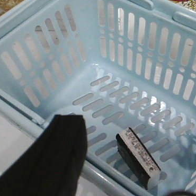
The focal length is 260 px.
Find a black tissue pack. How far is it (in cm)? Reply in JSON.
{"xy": [137, 156], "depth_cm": 34.3}
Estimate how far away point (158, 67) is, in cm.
43.3
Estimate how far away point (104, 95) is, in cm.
46.2
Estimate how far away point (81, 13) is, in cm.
41.1
